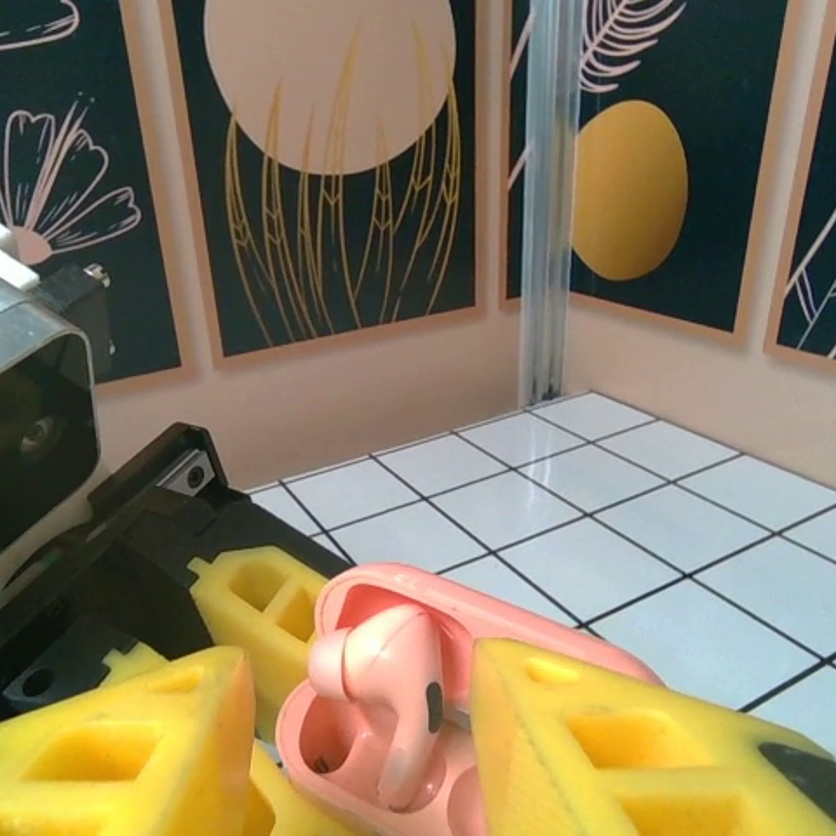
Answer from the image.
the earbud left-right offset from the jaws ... 0.4 cm to the right
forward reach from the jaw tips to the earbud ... 0.6 cm
